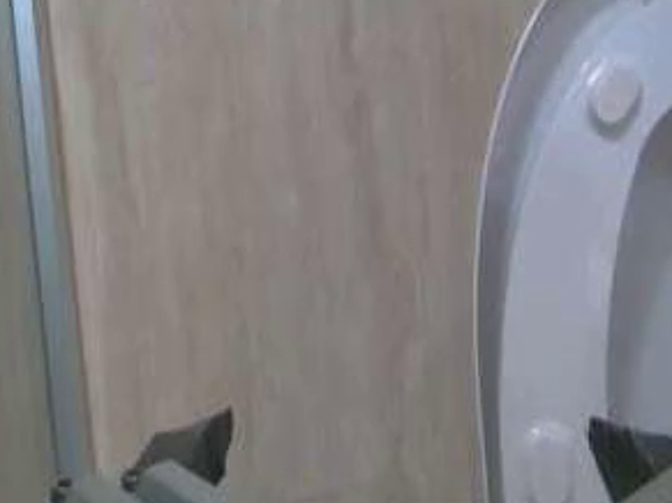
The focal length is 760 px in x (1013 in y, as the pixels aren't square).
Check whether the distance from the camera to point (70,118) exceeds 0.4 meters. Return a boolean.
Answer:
True
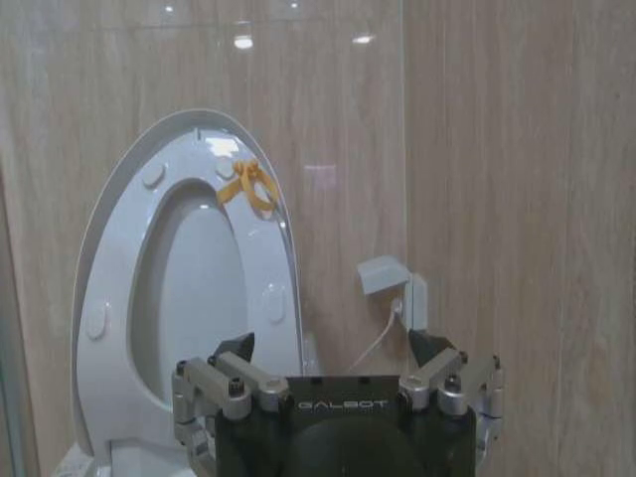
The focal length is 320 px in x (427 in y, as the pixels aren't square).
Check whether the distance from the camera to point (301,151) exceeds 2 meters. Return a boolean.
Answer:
False
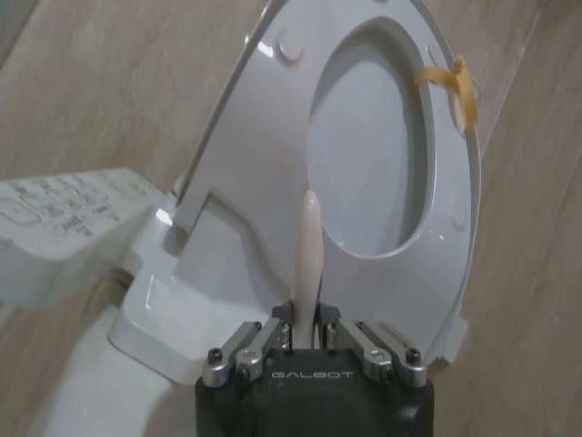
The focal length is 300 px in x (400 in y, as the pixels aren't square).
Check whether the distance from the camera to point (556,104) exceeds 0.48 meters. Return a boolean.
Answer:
True
